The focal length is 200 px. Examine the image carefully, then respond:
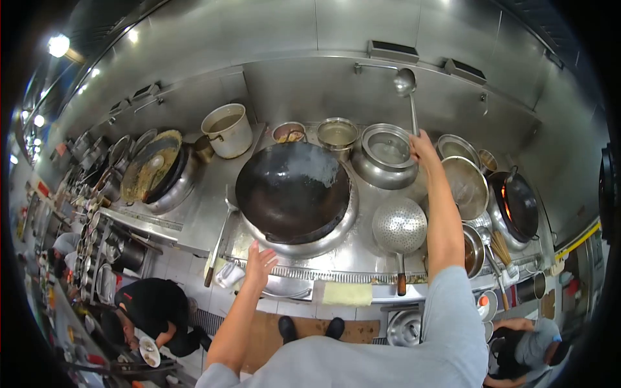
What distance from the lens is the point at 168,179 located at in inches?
37.69

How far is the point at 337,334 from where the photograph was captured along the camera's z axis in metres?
1.182

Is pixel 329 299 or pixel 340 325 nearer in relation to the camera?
pixel 329 299

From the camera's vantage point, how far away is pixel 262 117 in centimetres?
129.3

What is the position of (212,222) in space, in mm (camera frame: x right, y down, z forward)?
(-493, 136, 874)

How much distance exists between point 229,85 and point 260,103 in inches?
9.86

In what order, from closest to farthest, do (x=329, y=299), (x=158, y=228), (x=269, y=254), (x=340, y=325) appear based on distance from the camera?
1. (x=269, y=254)
2. (x=329, y=299)
3. (x=158, y=228)
4. (x=340, y=325)

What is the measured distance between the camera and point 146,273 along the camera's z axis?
1.542m

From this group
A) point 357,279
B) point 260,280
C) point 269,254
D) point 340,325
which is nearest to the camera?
point 260,280

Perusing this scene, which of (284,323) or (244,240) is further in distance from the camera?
(284,323)

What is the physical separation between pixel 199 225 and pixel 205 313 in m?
1.163

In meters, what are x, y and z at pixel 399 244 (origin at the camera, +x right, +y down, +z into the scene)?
(0.380, 0.224, 0.804)

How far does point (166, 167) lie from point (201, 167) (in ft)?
0.824

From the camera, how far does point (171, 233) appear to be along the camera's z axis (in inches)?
34.83

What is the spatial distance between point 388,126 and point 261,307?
1604 mm

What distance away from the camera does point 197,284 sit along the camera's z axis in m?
1.493

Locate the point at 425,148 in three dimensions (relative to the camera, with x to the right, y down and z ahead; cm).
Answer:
(29.6, -12.1, 45.6)

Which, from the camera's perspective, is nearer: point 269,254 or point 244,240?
point 269,254

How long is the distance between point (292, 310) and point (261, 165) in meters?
1.152

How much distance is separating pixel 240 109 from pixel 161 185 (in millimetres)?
661

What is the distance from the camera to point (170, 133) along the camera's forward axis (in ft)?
3.630

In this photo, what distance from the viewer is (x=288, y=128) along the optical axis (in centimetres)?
116.3

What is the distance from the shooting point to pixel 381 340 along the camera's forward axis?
3.852ft
